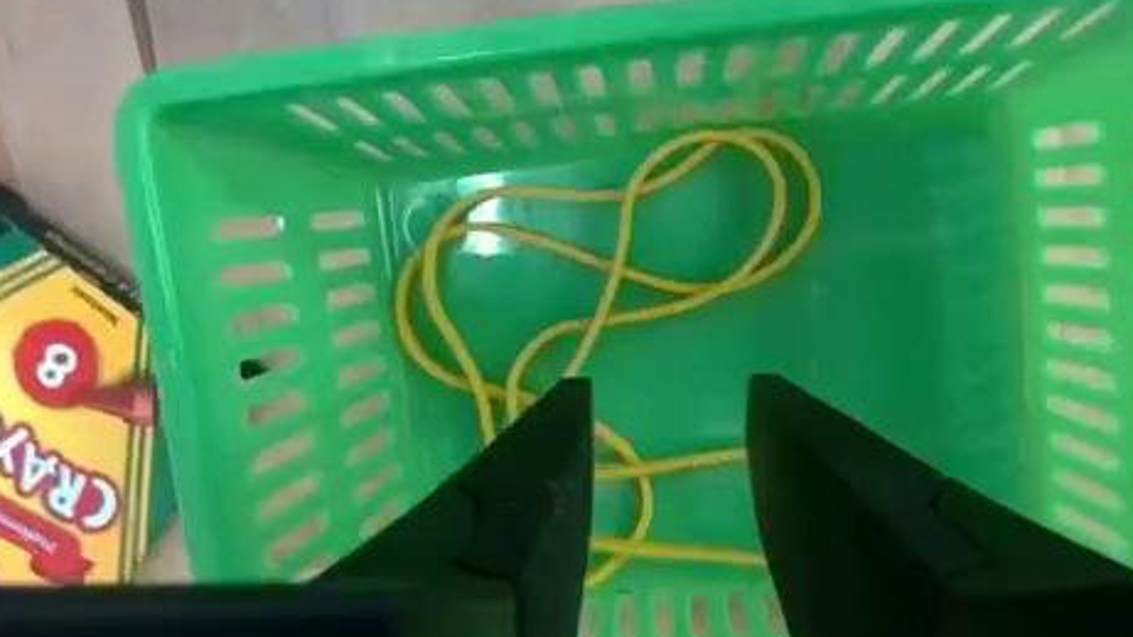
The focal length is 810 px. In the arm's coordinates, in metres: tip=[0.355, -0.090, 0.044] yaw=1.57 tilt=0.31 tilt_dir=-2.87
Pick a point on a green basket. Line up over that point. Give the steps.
Green basket: at (1053, 303)
Going straight down, the gripper lands at: (686, 368)
Error right in the picture ~ 0.067 m
Error up in the picture ~ 0.014 m
Picture right, in the arm's axes = (cos(yaw), sin(yaw)) = (cos(1.57), sin(1.57)) = (0.001, 1.000)
Picture up, in the arm's axes = (-sin(yaw), cos(yaw)) = (-1.000, 0.001)
Move = error right * picture right + error up * picture up = 0.067 * (0.001, 1.000) + 0.014 * (-1.000, 0.001) = (-0.014, 0.067) m
Target = tip + move = (0.355, -0.090) + (-0.014, 0.067) = (0.341, -0.023) m
Distance to move = sqrt((-0.014)**2 + 0.067**2) = 0.068 m
Lined up before the move (within 0.02 m)? 0.068 >= 0.02, so no
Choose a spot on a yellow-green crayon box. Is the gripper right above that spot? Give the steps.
Yellow-green crayon box: at (1, 488)
Going straight down, the gripper lands at: (686, 368)
Error right in the picture ~ -0.138 m
Error up in the picture ~ -0.024 m
Picture right, in the arm's axes = (cos(yaw), sin(yaw)) = (cos(1.57), sin(1.57)) = (0.001, 1.000)
Picture up, in the arm's axes = (-sin(yaw), cos(yaw)) = (-1.000, 0.001)
Move = error right * picture right + error up * picture up = -0.138 * (0.001, 1.000) + (-0.024) * (-1.000, 0.001) = (0.024, -0.138) m
Target = tip + move = (0.355, -0.090) + (0.024, -0.138) = (0.379, -0.228) m
Distance to move = sqrt(0.024**2 + (-0.138)**2) = 0.140 m
Lined up (within 0.02 m)? 0.140 >= 0.02, so no
